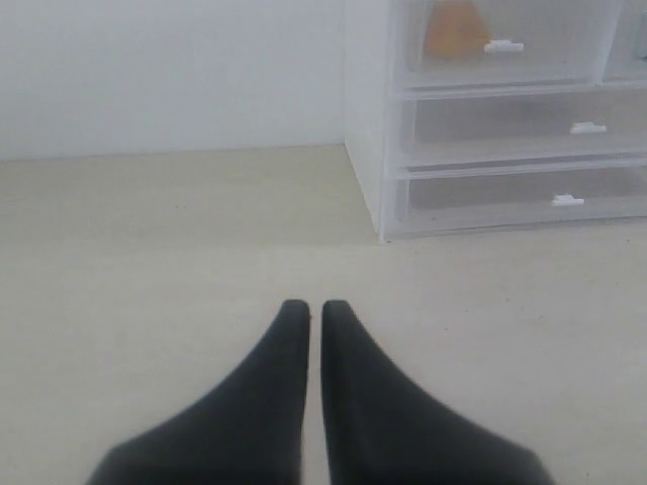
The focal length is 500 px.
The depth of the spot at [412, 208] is 473 millimeters.
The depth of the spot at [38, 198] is 597 millimeters.
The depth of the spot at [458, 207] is 478 millimeters.
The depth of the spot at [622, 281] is 422 millimeters.
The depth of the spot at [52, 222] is 547 millimeters.
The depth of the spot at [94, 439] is 315 millimeters.
